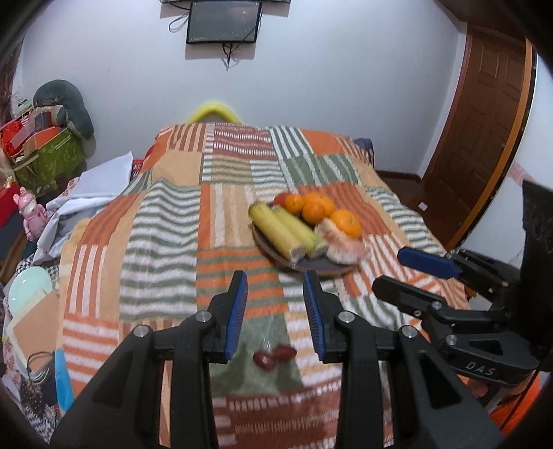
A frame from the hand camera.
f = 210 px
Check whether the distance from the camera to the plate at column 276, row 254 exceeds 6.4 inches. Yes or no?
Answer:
Yes
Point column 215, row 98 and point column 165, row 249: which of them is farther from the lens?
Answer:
point column 215, row 98
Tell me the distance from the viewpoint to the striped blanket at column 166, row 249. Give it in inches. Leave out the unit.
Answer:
11.4
